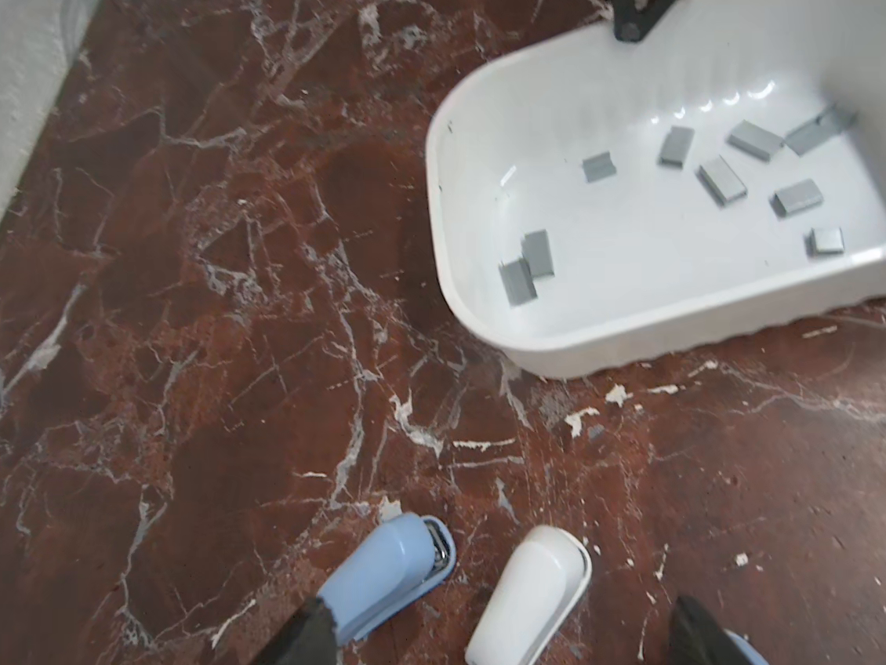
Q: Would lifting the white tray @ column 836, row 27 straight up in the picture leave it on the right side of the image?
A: yes
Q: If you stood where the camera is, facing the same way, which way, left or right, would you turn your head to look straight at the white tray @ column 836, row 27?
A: right
